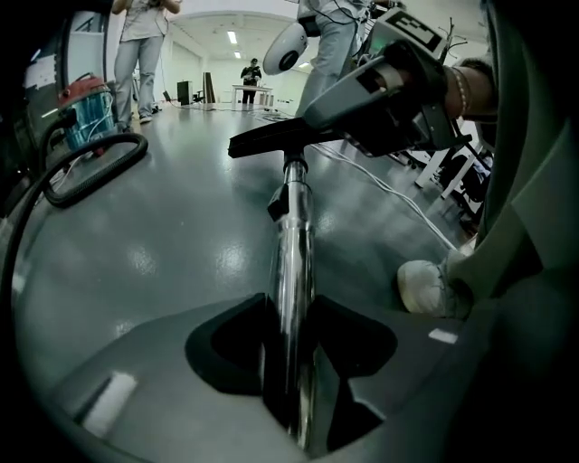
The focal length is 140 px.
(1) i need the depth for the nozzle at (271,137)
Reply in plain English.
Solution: The distance from the camera to the nozzle at (271,137) is 0.220 m.
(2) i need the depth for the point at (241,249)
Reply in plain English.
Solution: The distance from the camera to the point at (241,249) is 0.171 m.
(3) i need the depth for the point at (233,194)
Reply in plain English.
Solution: The distance from the camera to the point at (233,194) is 0.235 m.
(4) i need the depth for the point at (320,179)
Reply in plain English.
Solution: The distance from the camera to the point at (320,179) is 0.336 m.
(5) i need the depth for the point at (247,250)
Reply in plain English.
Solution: The distance from the camera to the point at (247,250) is 0.172 m.
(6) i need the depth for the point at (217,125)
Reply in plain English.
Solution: The distance from the camera to the point at (217,125) is 0.588 m.
